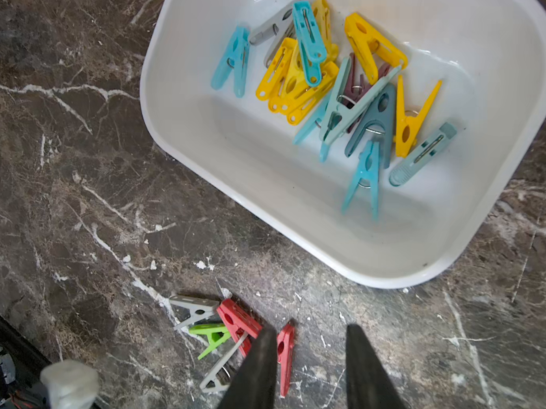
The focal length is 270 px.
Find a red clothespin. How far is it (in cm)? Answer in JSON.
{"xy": [285, 338], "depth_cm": 22.6}
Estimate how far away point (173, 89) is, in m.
0.219
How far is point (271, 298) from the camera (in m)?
0.243
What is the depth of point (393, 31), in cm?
19.9
